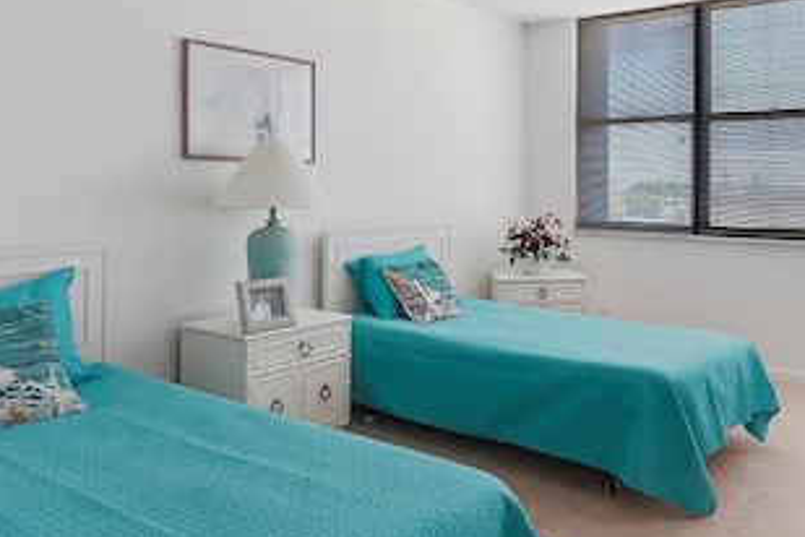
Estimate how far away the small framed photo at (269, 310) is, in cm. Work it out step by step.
Edges: (238, 308), (292, 300)
Real span ≈ 23.5 cm
Span in pixels = sqrt((292 - 238)^2 + (308 - 300)^2) = 55 px
Focal length ≈ 750 px
Depth = focal length * real span / span in pixels = 750 * 23.5 / 55 = 320.5 cm
